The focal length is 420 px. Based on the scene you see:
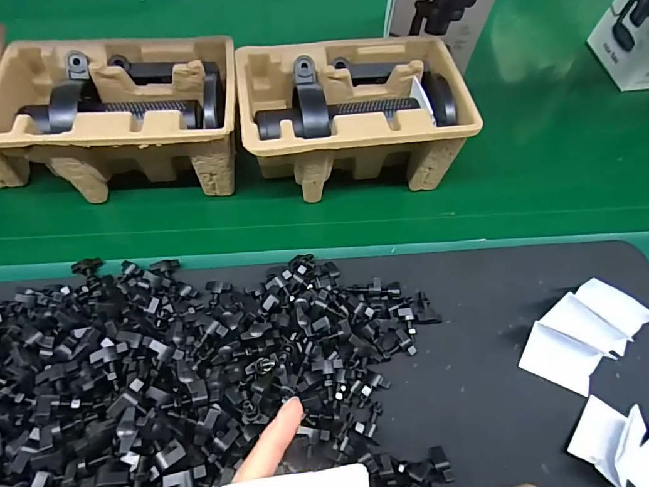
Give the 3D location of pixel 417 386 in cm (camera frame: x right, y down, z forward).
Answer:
(8.1, 12.5, 36.5)

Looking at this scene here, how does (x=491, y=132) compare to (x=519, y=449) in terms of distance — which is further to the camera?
(x=491, y=132)

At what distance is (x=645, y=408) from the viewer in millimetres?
361

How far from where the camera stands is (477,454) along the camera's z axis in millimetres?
345

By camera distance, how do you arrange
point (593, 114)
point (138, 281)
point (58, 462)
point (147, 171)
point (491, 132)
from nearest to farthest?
point (58, 462) < point (138, 281) < point (147, 171) < point (593, 114) < point (491, 132)

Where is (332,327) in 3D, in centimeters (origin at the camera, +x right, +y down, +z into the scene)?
(0.6, 7.3, 36.3)

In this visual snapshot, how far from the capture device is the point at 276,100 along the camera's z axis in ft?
1.51

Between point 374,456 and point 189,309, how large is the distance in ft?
0.62

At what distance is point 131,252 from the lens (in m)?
0.50

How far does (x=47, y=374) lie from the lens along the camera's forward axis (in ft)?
0.93

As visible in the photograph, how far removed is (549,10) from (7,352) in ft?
4.91

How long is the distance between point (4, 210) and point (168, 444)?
395 mm

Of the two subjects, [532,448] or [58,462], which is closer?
[58,462]

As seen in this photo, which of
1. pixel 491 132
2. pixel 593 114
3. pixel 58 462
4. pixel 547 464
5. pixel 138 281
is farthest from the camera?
pixel 491 132

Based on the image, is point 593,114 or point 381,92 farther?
point 593,114

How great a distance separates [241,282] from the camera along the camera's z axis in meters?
0.41

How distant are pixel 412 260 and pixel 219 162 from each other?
21.8 centimetres

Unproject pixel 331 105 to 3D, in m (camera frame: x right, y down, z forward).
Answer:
(0.007, -0.146, 0.443)

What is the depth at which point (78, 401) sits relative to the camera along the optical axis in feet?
0.89

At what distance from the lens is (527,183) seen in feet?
2.69

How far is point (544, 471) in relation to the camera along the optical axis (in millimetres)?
337

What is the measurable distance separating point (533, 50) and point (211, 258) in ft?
4.43

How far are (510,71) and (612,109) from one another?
871 millimetres
